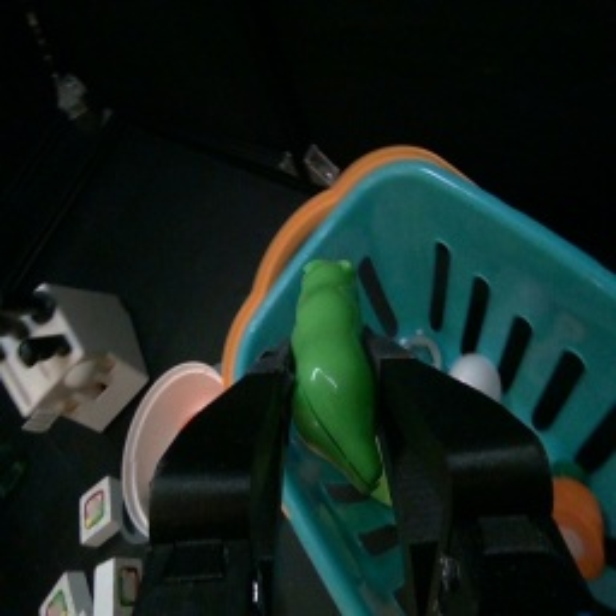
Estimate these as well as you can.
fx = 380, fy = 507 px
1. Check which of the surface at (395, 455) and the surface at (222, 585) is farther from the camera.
The surface at (395, 455).
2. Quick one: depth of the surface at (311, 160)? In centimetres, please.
~45.3cm.
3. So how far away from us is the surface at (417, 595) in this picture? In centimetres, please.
~9.9cm.
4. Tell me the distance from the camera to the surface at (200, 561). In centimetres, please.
~6.8cm.
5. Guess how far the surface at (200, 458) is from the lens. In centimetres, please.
~7.5cm.
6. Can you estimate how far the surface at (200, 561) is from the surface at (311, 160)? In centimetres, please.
~41.9cm.
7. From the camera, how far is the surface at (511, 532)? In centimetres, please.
~7.0cm.
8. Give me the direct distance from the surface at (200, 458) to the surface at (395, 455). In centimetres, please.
~6.3cm.
